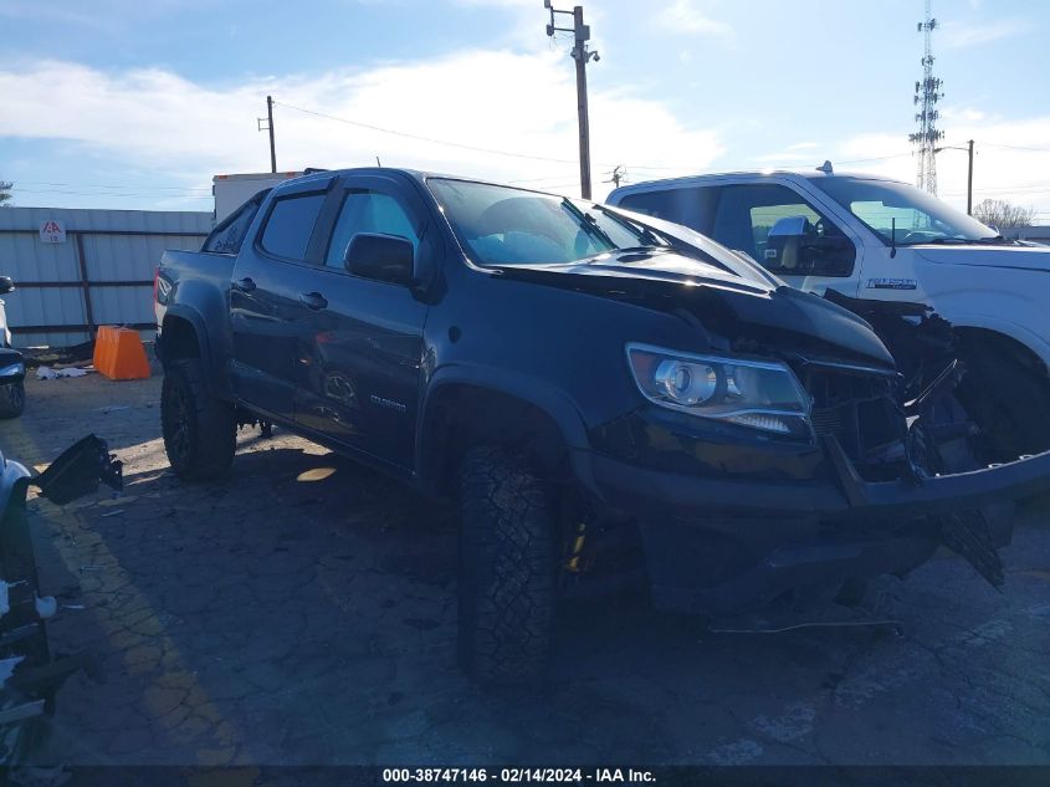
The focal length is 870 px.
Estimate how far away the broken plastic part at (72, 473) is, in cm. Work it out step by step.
Edge pixels: (40, 495), (107, 443)
Real size ≈ 27.3 cm
Size in the image = √((107 − 40)² + (495 − 443)²) = 85 px
Distance from the camera = focal length × real size / size in the image = 870 × 27.3 / 85 = 279.4 cm
